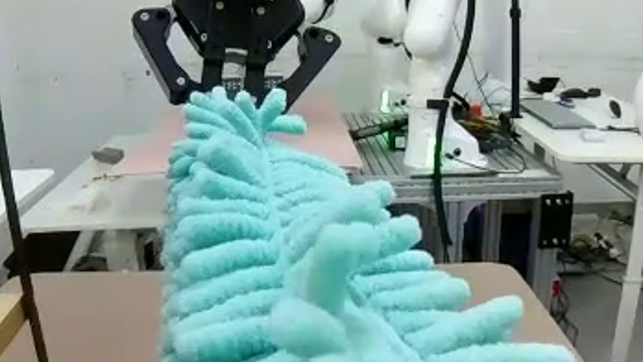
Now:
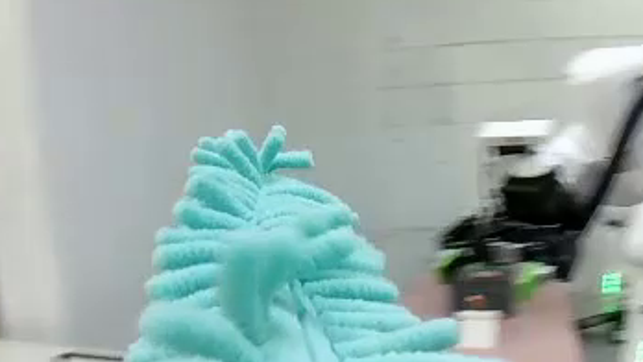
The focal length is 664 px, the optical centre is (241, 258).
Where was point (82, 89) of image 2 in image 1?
out of view
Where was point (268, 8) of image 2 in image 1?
out of view
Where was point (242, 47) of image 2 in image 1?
out of view
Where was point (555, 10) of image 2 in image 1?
out of view
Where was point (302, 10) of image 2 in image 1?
out of view
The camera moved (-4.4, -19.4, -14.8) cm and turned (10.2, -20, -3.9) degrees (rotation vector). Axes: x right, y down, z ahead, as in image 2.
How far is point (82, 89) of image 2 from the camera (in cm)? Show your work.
In image 1: out of view, so can't triangulate
Depth by eye: about 201.1 cm
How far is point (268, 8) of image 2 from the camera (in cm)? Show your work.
In image 1: out of view, so can't triangulate
Depth by eye: about 323.1 cm
